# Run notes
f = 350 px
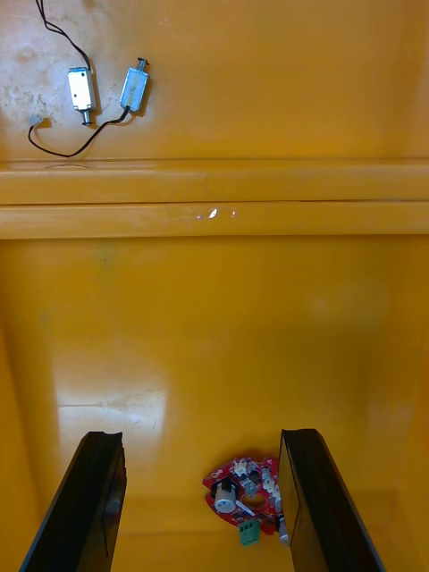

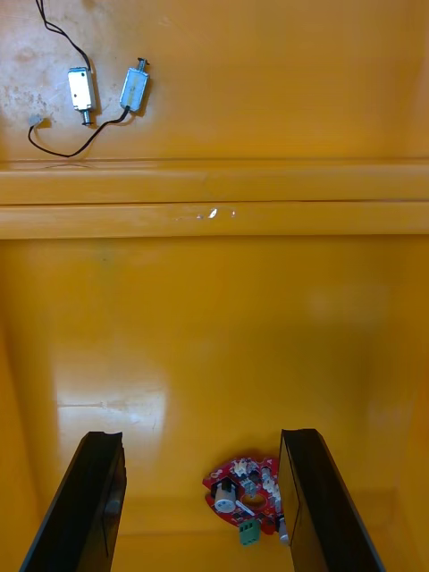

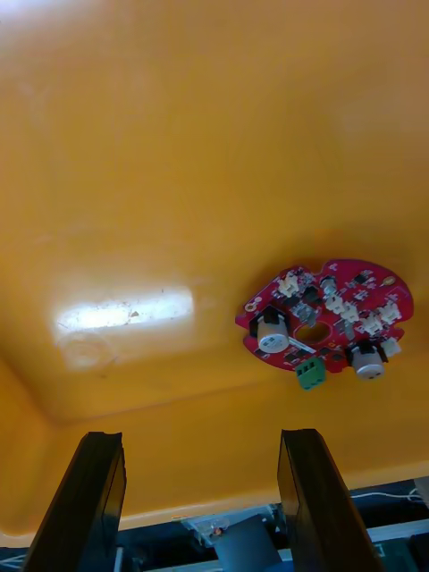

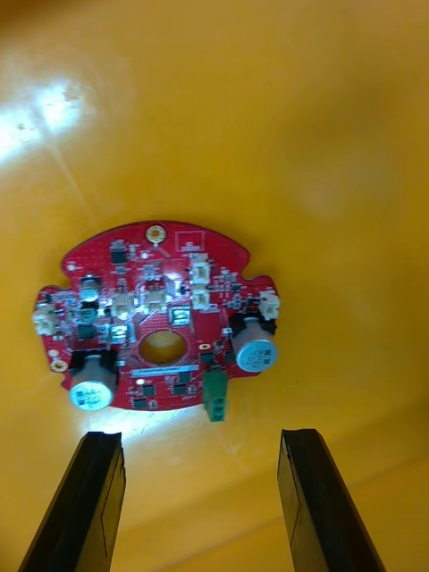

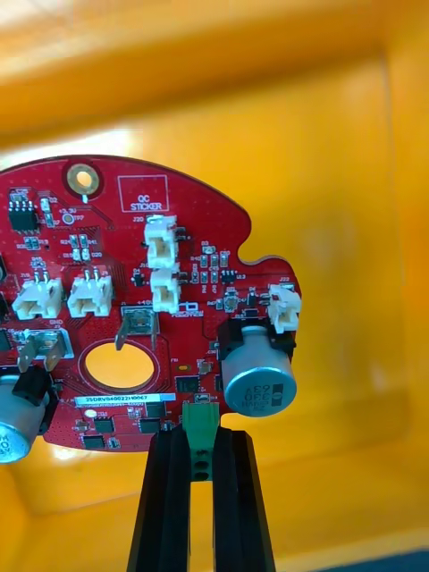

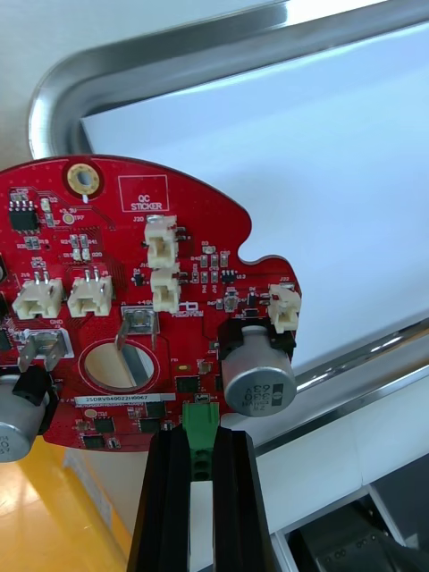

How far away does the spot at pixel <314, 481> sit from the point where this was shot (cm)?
31.2
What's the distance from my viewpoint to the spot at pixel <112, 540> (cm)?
27.1
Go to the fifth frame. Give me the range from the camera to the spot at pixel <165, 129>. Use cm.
19.8
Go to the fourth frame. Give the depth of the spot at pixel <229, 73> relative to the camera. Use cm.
11.8
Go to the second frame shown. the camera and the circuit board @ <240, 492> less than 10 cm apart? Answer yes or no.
No
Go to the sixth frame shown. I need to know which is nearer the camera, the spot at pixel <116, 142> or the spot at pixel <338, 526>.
spot at pixel <116, 142>
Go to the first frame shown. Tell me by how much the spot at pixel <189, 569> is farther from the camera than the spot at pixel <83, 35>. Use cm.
8.8
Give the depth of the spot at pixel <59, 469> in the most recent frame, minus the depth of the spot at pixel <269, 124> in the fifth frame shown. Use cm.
4.2
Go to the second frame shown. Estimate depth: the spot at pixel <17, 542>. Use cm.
26.9
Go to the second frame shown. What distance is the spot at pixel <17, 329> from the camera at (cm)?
24.4
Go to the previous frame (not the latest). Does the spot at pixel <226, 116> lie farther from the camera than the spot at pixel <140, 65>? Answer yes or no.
Yes
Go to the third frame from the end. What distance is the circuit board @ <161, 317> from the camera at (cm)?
13.4
